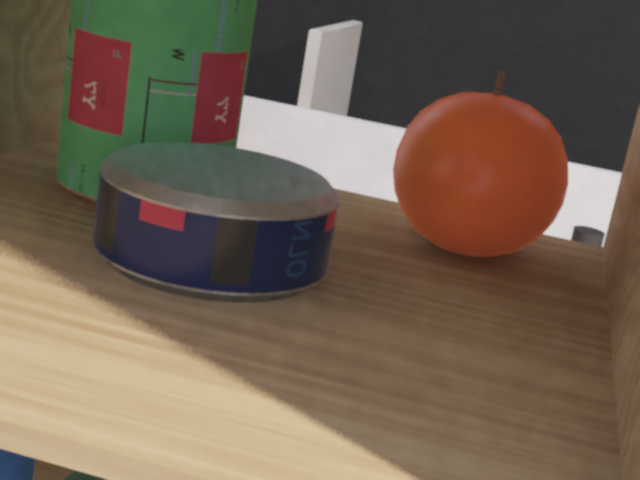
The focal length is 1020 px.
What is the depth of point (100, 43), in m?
0.39
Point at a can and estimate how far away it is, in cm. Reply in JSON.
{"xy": [214, 221], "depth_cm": 32.2}
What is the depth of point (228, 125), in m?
0.41
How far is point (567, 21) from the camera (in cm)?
302.2
